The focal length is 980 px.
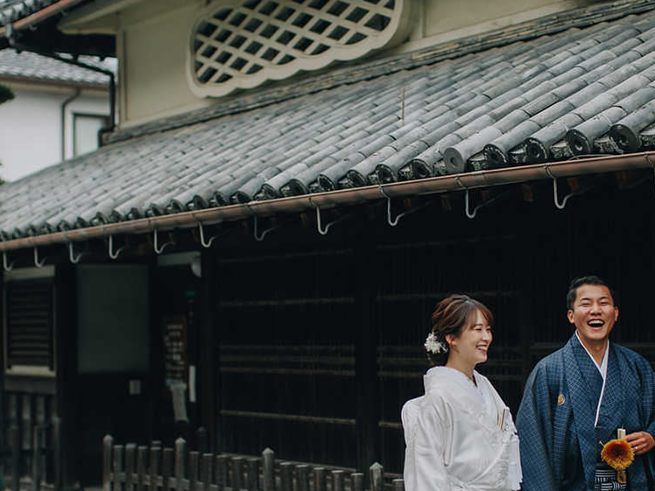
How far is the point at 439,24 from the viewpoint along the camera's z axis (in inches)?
381

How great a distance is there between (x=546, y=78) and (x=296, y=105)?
12.9 feet

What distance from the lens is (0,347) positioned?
12.7 meters

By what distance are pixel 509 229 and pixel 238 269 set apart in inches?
138

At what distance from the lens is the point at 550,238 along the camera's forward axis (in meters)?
6.90

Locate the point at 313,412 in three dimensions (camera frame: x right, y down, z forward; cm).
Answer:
(-12, 153, 900)

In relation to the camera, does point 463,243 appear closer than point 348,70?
Yes

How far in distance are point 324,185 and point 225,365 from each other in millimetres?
3728

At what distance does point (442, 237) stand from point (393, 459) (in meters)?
1.94

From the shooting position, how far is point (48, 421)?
12541 mm

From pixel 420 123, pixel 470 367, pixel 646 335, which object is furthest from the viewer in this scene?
pixel 420 123

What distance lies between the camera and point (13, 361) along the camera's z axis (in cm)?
1340

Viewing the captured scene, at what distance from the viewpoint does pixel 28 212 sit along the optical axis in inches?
445

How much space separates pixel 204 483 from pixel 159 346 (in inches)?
178

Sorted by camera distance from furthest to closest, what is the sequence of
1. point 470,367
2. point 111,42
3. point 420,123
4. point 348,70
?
point 111,42 > point 348,70 > point 420,123 > point 470,367

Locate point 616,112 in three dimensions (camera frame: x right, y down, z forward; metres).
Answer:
(1.66, -0.77, 5.62)

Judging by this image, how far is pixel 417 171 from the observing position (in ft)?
20.4

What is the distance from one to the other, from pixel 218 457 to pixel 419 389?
68.3 inches

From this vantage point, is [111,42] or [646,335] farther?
[111,42]

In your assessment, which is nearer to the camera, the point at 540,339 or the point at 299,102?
the point at 540,339

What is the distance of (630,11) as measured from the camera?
790cm

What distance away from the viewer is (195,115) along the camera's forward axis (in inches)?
491

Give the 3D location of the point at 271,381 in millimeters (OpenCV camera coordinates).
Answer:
(-535, 1310, 9502)
